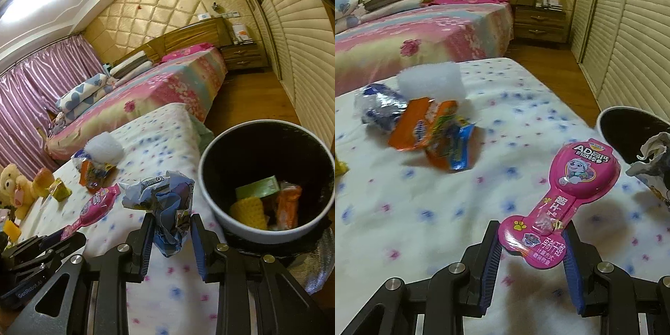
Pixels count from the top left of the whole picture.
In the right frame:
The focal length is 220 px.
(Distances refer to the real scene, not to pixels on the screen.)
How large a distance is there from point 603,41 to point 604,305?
62.46 inches

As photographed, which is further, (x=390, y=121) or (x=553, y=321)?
(x=390, y=121)

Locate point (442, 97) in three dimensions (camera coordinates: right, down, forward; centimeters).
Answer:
(-7.2, -8.0, 24.5)

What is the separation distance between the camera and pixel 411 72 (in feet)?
0.77

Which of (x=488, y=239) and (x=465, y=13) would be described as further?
(x=465, y=13)

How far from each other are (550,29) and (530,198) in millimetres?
2315

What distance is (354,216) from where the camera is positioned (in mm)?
157

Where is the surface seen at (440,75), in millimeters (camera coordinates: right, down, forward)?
(-75, -107, 239)

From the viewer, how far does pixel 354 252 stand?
0.14 m

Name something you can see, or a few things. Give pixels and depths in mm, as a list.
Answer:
- white spotted bedsheet (386, 212): 163 mm
- white tissue wad (430, 82): 234 mm
- pink spoon-shaped candy package (565, 192): 119 mm
- blue wrapper (379, 105): 213 mm
- bin (614, 126): 352 mm
- orange snack bag (421, 130): 209 mm

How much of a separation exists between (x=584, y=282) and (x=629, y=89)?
1.07 m

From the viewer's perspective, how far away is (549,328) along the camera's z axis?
10.8 cm

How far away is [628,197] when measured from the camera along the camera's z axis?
0.18m

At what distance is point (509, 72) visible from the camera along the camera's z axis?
1.203 feet

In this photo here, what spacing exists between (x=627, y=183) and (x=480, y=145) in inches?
5.85

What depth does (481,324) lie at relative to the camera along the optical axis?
0.11m

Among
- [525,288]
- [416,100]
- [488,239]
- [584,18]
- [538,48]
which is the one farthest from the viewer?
[538,48]

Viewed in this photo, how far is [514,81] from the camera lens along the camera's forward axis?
33.9cm
